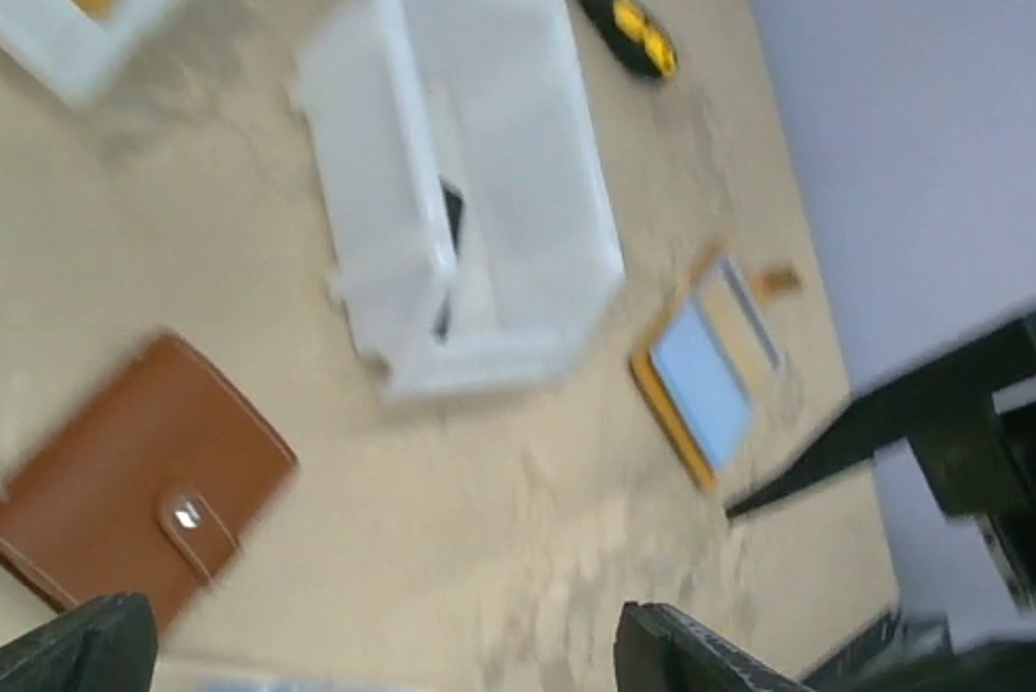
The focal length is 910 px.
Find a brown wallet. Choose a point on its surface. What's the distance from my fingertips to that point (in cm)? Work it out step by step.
Where the fingertips would meet: pixel (381, 617), depth ~ 14.8 cm
Brown wallet: pixel (121, 517), depth ~ 32.5 cm
Ahead = object depth - fingertip depth = 32.5 - 14.8 = 17.7 cm
Right of the fingertips ~ -10.3 cm
Down from the fingertips ~ -0.6 cm
Distance = sqrt(ahead**2 + right**2 + down**2) = sqrt(17.7**2 + (-10.3)**2 + (-0.6)**2) = 20.5 cm
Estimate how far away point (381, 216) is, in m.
0.39
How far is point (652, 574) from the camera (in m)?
0.54
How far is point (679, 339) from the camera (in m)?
0.57
